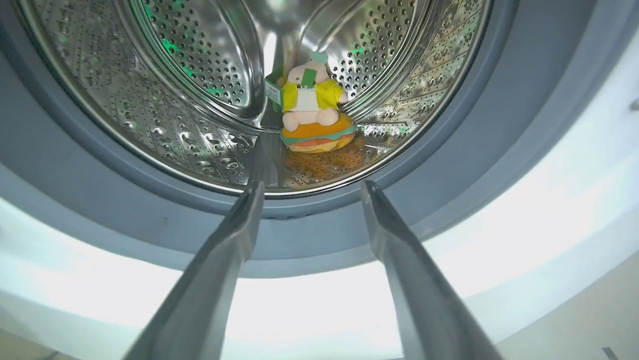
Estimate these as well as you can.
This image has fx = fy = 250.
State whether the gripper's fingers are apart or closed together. Apart
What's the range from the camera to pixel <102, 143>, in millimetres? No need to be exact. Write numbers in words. two hundred five millimetres
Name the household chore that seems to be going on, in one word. Laundry
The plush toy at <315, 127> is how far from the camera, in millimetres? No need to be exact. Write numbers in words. four hundred fifty millimetres
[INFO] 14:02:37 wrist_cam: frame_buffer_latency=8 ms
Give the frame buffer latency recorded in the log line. 8 ms
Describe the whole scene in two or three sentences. The camera looks through a round opening into a shiny, perforated metal drum, like that of a washing machine. A pale soft toy in a yellow top and a toy shaped like a burger lie at the bottom of the drum. Two grey gripper fingers reach in from the lower edge of the view, in front of a grey seal and a white rim.
